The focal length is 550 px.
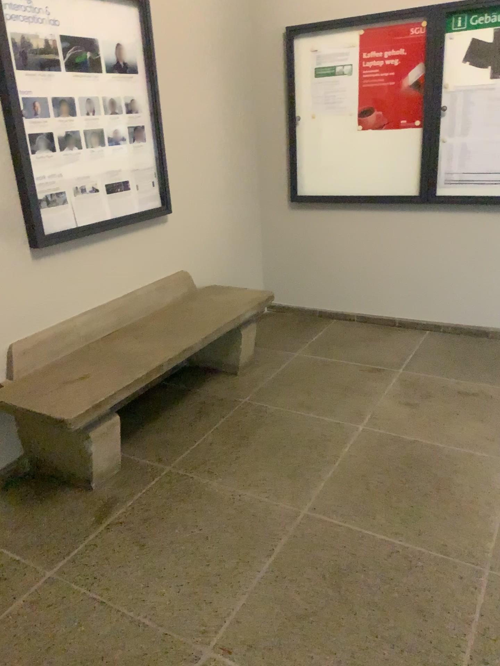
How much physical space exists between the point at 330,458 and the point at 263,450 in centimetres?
32

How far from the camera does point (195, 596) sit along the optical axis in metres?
1.83

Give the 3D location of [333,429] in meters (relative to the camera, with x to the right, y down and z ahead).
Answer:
(0.42, 0.51, 2.74)

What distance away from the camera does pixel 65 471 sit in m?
2.48

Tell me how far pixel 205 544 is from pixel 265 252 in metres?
2.69

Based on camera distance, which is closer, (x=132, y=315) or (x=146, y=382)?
(x=146, y=382)

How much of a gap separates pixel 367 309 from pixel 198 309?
146cm

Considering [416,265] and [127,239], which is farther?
[416,265]

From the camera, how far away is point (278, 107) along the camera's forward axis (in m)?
3.88

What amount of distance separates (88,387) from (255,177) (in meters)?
2.38

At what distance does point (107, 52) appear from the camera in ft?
8.93

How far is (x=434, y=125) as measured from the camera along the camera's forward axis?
3.34 meters

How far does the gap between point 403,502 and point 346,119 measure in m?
2.53

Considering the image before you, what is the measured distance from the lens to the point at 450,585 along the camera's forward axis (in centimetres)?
180

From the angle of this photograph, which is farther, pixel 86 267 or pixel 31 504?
pixel 86 267

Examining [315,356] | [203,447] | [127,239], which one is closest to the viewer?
[203,447]

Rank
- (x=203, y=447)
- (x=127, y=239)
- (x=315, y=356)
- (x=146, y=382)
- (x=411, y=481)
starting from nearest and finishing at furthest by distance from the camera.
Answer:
1. (x=411, y=481)
2. (x=146, y=382)
3. (x=203, y=447)
4. (x=127, y=239)
5. (x=315, y=356)

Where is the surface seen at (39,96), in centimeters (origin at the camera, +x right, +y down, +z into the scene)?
(-91, -100, 240)

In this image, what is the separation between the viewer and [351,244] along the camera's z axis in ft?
12.9

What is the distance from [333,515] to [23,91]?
2135mm

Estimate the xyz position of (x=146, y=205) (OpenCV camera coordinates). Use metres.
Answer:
(-0.58, -0.68, 3.12)

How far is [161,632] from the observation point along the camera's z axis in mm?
1709

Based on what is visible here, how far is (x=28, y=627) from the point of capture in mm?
1753
